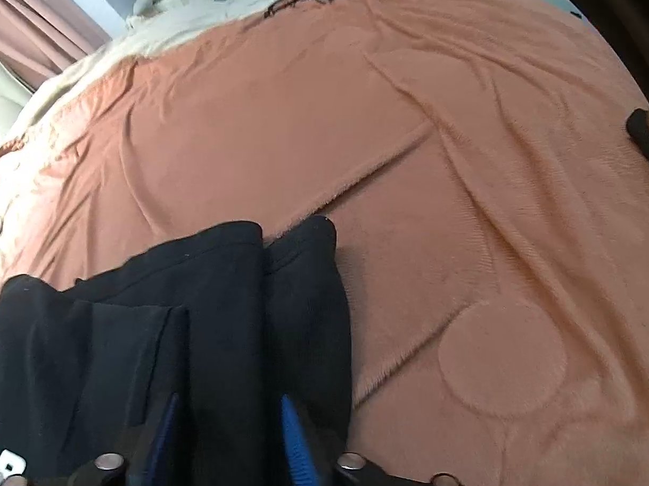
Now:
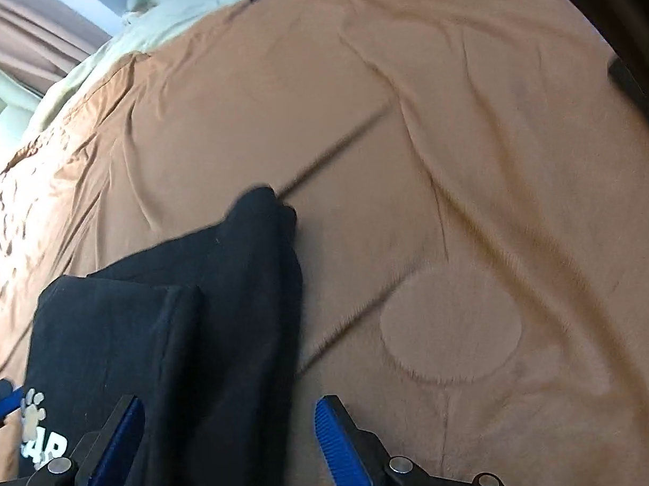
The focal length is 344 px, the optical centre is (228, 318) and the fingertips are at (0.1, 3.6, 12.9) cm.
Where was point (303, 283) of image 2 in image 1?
[350, 308]
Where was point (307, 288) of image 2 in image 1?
[356, 315]
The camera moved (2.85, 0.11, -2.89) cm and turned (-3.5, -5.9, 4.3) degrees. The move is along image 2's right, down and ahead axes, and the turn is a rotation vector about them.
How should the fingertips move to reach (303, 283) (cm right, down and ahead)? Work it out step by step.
In image 1: (350, 308)
Lens distortion: small
Corrected for the turn = (350, 308) rotated by (3.5, 5.9, -4.3) degrees = (390, 275)
Disparity in x = 390 - 303 = 87 px
Pixels from centre = 390 - 228 = 162 px
Depth = (focal length * move right - pixels from centre * move ahead) / disparity = (344 * 2.85 - 162 * (-2.89)) / 87 = (980.4 - (-468.18)) / 87 = 1448.58 / 87 = 16.7 cm
Right of the camera = (x - centre x) * depth / focal length = (303 - 228) * 16.7 / 344 = 3.6 cm
Down from the camera = (y - centre y) * depth / focal length = (283 - 318) * 16.7 / 344 = -1.7 cm
Offset = (right, down, depth) - fingertips = (3.6, -1.7, 16.7) - (0.1, 3.6, 12.9) = (3.5, -5.3, 3.8) cm
Between the fingers? no
